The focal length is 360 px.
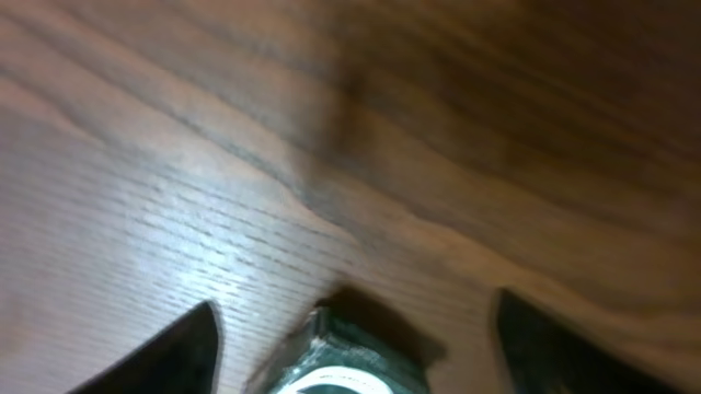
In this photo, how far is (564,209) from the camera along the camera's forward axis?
0.466 ft

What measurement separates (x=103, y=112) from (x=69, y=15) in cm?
3.1

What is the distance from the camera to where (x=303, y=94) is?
0.406ft

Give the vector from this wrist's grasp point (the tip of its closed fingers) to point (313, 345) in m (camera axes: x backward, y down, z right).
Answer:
(-0.036, 0.020, -0.012)

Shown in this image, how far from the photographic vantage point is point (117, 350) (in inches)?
6.18

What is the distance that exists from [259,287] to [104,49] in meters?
0.102

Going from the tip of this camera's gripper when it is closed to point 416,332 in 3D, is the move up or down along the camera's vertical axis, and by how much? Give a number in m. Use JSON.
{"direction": "down", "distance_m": 0.026}

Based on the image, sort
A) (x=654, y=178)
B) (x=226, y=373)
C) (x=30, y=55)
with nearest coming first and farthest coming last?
(x=30, y=55) < (x=654, y=178) < (x=226, y=373)

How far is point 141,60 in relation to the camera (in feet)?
0.388

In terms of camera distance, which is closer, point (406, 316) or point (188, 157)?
point (188, 157)

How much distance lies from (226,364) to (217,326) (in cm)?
8.2

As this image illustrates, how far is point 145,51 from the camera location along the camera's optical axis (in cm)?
11.7

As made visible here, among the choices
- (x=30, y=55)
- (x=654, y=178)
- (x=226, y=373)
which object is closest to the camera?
(x=30, y=55)

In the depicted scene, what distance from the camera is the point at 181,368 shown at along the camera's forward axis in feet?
0.244

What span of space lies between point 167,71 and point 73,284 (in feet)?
0.320

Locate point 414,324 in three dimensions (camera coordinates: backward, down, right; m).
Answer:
(-0.158, 0.057, 0.030)

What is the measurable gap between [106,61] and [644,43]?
0.184 metres

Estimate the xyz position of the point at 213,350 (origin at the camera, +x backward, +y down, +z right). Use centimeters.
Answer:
(-9.0, 3.9, -3.4)

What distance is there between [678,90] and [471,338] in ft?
0.414

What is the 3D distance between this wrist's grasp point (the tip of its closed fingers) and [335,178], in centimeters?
5.7

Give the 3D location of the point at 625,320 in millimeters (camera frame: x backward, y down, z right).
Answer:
(-161, 57, 128)

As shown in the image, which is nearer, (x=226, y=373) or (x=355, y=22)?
(x=355, y=22)

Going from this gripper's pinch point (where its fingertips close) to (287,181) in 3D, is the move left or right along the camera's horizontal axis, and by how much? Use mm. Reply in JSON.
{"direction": "left", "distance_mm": 22}

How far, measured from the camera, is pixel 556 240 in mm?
146

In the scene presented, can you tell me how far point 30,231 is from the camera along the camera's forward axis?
0.137 metres

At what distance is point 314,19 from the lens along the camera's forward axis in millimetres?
116

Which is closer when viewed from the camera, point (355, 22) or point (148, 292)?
point (355, 22)
